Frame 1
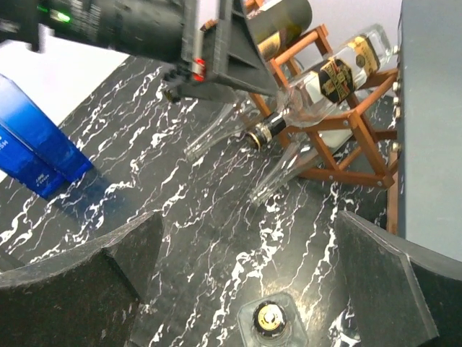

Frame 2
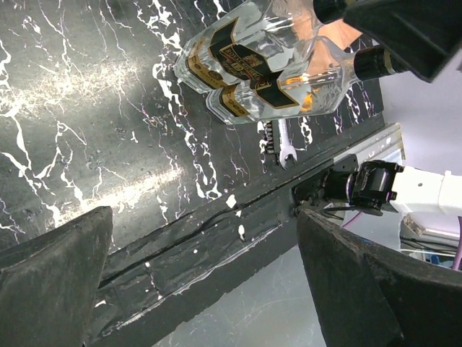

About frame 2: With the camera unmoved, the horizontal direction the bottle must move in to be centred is left.
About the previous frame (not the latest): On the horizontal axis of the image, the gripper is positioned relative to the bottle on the left.
